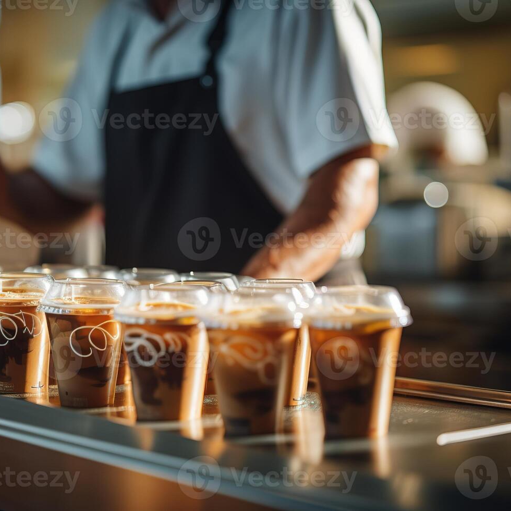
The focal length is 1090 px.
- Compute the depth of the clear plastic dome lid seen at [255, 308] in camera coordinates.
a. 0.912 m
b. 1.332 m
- a.
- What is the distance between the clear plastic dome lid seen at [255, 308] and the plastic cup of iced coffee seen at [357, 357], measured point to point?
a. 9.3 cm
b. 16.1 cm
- a.
